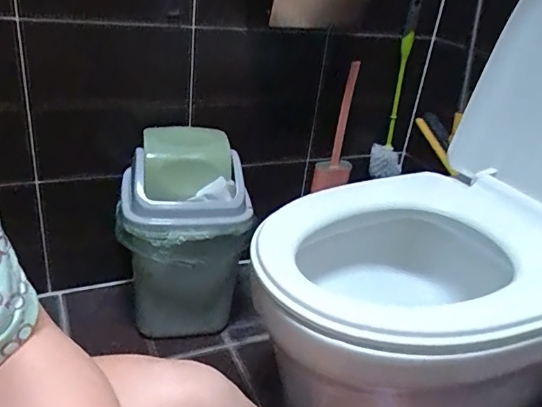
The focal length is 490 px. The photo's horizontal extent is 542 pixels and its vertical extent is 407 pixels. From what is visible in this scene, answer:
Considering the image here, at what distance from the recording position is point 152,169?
0.95 m

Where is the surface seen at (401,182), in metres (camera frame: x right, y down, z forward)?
(0.217, -0.034, 0.814)

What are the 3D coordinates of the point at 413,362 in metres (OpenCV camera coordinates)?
(0.146, 0.163, 0.504)

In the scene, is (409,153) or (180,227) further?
(409,153)

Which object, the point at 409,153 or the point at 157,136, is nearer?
the point at 157,136

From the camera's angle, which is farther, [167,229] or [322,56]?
[322,56]

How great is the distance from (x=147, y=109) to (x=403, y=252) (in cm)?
57.9

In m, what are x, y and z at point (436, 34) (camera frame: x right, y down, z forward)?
(0.435, -0.444, 1.291)

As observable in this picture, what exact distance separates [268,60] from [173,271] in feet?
1.61

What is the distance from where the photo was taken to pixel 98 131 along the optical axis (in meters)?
1.03

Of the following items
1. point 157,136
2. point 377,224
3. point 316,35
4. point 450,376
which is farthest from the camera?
point 316,35

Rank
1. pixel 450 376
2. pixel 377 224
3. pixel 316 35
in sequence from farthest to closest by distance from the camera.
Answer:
pixel 316 35 → pixel 377 224 → pixel 450 376

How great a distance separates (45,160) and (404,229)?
750 mm

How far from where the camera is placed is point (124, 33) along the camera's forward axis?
0.96 metres

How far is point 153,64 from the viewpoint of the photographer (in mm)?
983

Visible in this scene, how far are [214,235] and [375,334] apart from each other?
435mm

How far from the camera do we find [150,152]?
3.109 ft

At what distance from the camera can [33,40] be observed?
0.99 meters

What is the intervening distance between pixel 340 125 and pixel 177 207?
0.52 metres

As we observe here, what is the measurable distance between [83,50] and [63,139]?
19.2cm

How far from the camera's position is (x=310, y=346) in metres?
0.54

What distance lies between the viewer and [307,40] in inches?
41.50

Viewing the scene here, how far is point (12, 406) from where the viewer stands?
30.3 cm
